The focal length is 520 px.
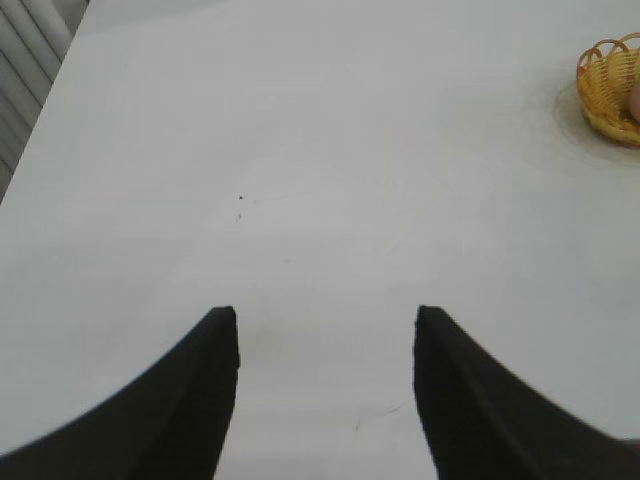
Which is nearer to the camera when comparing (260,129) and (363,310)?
(363,310)

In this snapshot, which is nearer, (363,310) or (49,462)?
(49,462)

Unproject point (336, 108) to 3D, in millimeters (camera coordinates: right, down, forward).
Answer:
(10, -112, 491)

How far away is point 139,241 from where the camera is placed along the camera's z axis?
406 mm

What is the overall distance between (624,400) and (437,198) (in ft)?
0.628

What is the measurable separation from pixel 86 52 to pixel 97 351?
34.4cm

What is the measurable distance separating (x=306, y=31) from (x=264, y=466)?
434 millimetres

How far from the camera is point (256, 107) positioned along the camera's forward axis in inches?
19.41

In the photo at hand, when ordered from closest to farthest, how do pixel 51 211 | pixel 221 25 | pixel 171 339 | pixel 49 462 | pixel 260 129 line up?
1. pixel 49 462
2. pixel 171 339
3. pixel 51 211
4. pixel 260 129
5. pixel 221 25

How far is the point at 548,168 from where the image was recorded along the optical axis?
0.445 m

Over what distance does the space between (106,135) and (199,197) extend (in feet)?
0.392

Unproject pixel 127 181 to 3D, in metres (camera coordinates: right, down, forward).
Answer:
(-0.169, -0.039, 0.442)

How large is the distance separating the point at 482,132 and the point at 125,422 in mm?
446

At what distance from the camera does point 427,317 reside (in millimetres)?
115

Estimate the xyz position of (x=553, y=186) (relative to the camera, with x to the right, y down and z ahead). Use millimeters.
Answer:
(189, -34, 433)

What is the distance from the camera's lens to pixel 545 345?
0.353 meters

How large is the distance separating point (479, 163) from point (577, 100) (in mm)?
132

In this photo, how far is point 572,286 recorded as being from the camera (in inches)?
14.92

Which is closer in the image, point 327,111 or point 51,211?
point 51,211

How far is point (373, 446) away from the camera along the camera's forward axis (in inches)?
12.51

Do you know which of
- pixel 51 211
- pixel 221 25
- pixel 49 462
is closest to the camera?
pixel 49 462

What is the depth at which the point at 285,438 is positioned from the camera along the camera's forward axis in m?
0.321

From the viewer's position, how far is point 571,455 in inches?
2.60
